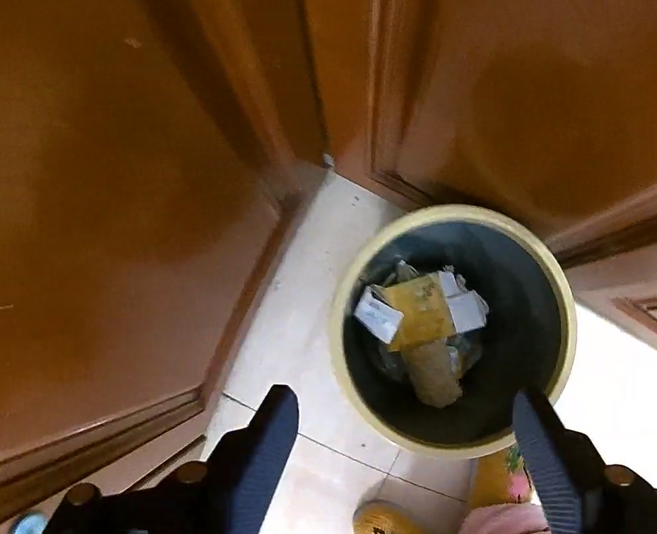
more remote of the wooden cabinet doors at pixel (71, 120) and the round trash bin at pixel (560, 336) = round trash bin
3D distance between the wooden cabinet doors at pixel (71, 120) and the round trash bin at pixel (560, 336) (centimeters) = 41.5
the surface at (379, 71) vs the surface at (481, 478) farther = surface at (481, 478)
